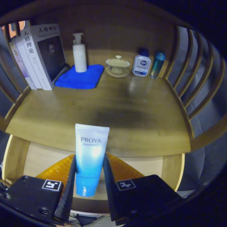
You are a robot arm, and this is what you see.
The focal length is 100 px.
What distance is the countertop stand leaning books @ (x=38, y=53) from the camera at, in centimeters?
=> 15.7 cm
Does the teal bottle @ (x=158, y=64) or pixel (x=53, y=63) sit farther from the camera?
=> The teal bottle @ (x=158, y=64)
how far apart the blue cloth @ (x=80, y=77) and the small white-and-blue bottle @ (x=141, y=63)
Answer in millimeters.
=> 224 mm
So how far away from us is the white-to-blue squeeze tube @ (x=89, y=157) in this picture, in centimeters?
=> 11.5 cm
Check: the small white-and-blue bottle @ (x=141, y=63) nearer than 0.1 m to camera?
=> No
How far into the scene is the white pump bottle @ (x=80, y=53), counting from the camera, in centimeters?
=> 27.2 cm
